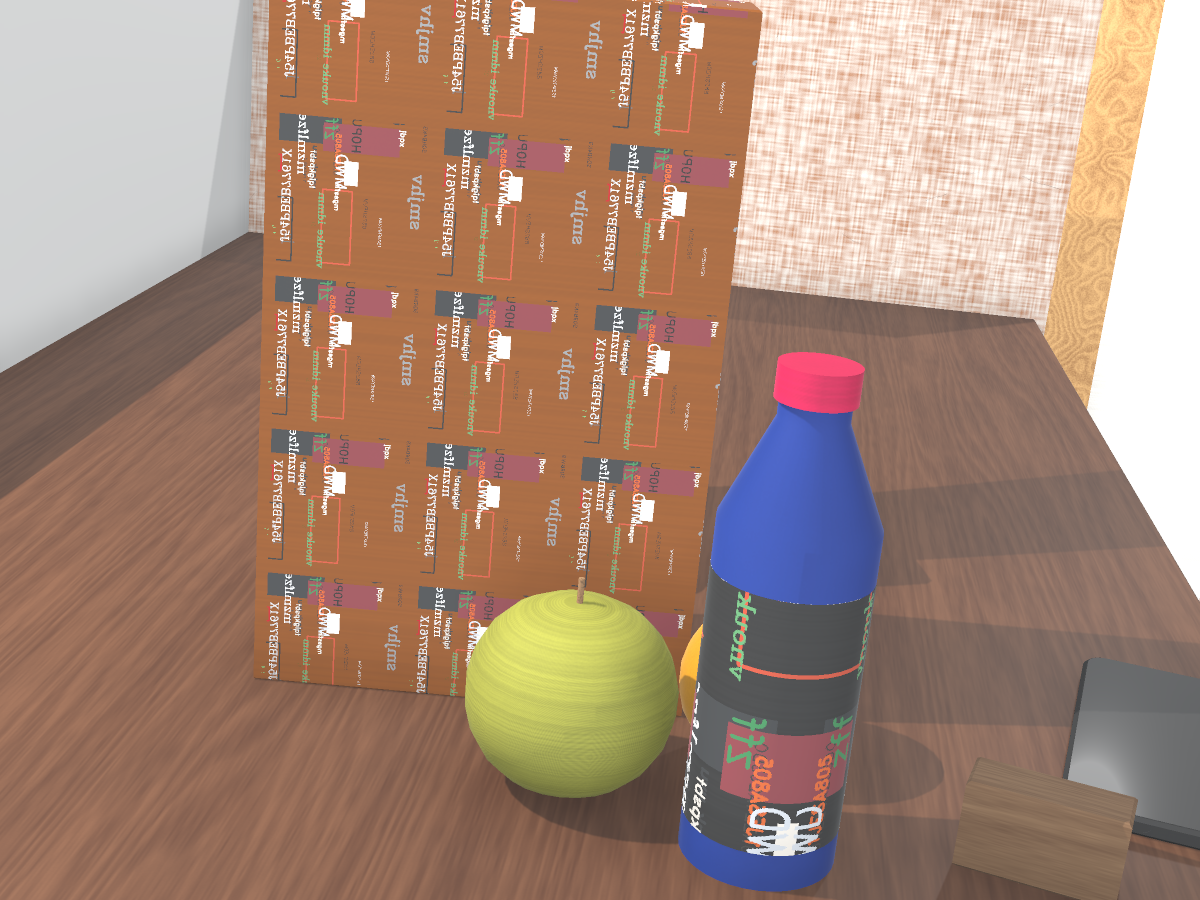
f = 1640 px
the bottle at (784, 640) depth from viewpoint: 0.567 metres
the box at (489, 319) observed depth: 0.666 metres
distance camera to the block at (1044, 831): 0.607 metres
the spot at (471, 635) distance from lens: 0.710 metres
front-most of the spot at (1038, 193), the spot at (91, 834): the spot at (91, 834)
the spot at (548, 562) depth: 0.699 metres
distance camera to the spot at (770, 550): 0.559 metres
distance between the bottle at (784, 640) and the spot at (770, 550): 0.033 metres
